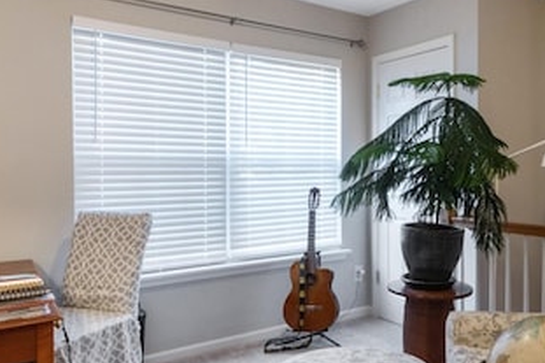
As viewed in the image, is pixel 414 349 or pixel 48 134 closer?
pixel 414 349

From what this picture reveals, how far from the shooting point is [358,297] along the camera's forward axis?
3999mm

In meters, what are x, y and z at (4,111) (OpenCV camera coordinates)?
(-1.37, -0.38, 2.98)

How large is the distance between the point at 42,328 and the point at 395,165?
1629mm

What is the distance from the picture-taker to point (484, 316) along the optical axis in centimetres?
201

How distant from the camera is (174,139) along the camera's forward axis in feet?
11.0

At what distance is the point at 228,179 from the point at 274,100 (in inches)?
26.2

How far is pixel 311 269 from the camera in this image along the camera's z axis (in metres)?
3.33

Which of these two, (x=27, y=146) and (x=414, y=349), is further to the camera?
(x=27, y=146)

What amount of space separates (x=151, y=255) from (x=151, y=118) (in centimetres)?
86

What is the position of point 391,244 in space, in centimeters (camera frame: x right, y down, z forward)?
(97, 51, 379)

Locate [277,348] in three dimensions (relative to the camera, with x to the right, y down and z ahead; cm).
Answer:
(7, 113, 343)

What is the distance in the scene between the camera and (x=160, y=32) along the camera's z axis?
3.27 meters

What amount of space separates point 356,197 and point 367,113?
58.4 inches

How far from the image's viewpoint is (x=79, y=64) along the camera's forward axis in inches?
123

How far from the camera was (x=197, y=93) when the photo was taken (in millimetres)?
3414

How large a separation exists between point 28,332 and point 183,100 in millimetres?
1837

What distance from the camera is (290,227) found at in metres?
3.76

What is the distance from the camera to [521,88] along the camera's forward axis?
10.2 feet

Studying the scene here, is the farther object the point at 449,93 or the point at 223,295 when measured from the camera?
the point at 223,295

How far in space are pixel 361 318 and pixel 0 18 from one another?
3085 millimetres
